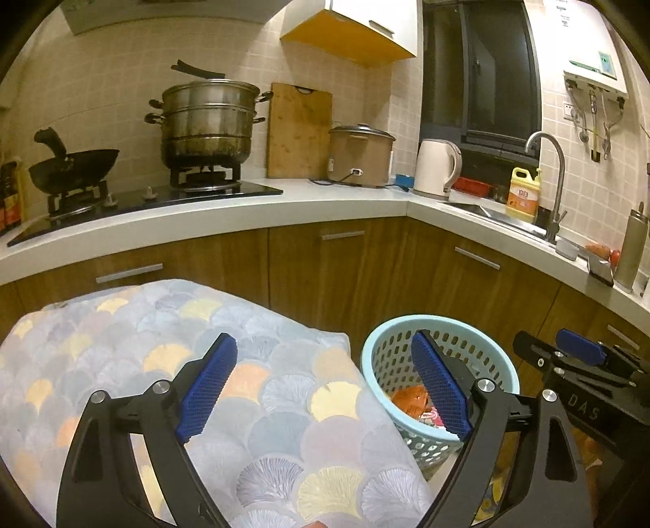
Do you have the scallop-patterned cloth in sight? Answer: Yes
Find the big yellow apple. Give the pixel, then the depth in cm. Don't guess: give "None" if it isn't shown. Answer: None
What distance is there between the surface at (x=471, y=264) and the surface at (x=206, y=256)? I need it in cm. Leave out the unit. Answer: 64.8
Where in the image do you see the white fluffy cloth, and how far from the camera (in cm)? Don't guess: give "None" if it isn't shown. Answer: None
